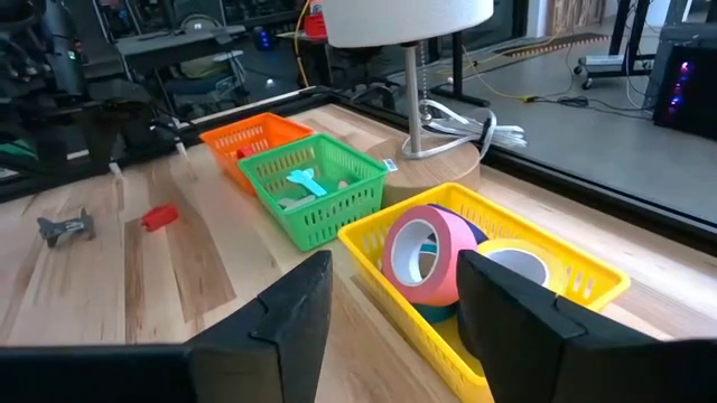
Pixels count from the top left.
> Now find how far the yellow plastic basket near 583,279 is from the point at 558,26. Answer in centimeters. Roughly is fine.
About 510 cm
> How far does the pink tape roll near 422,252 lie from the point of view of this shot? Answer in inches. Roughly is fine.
About 10 in
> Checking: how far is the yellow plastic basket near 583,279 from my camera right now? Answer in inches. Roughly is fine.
About 9 in
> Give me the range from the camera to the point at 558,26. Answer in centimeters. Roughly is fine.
About 430 cm
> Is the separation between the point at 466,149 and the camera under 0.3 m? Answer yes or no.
No
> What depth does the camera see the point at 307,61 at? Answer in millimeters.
About 3656 mm
